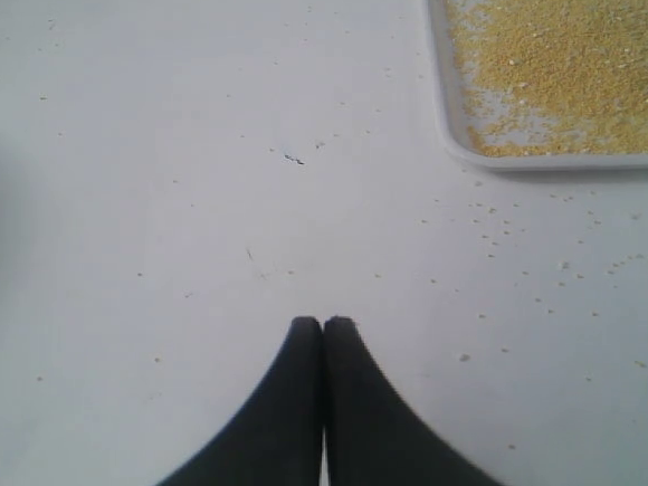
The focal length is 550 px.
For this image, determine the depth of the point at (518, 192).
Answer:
292 millimeters
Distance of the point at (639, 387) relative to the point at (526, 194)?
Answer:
106 millimeters
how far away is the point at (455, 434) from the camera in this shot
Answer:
220 millimeters
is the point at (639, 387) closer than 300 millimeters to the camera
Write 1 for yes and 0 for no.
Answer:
1
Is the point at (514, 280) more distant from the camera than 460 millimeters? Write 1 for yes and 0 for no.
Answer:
0
